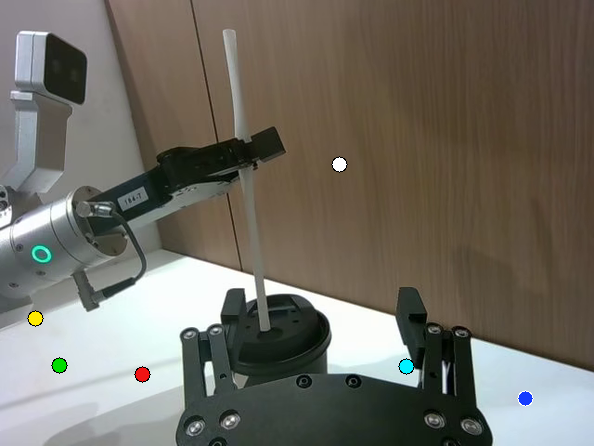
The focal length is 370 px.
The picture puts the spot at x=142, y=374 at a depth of 436mm.
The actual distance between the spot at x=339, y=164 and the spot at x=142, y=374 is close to 344mm.
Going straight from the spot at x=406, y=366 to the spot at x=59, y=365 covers 451mm.
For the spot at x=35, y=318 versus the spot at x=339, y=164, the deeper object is the spot at x=35, y=318.
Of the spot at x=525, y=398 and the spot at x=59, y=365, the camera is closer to the spot at x=525, y=398.
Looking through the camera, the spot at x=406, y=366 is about 361mm away.
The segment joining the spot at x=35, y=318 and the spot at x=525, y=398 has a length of 745mm.
